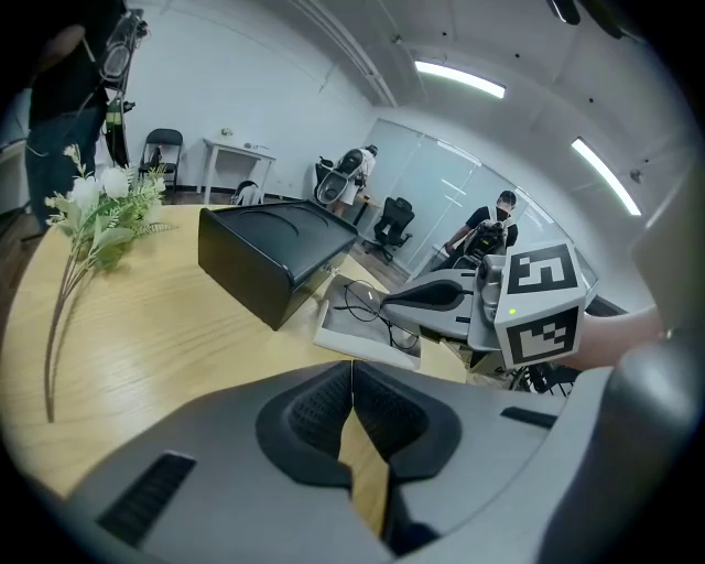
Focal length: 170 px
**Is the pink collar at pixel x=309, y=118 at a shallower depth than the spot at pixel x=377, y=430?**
I'd need a view that shows the pink collar, and this one doesn't.

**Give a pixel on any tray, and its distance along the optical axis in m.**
x=347, y=338, 0.20 m

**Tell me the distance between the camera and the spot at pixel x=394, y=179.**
Estimated at 2.95 m.

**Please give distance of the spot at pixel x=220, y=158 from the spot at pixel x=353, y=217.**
About 2.47 m, straight-line.

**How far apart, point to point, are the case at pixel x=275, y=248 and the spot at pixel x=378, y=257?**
roughly 2.93 m

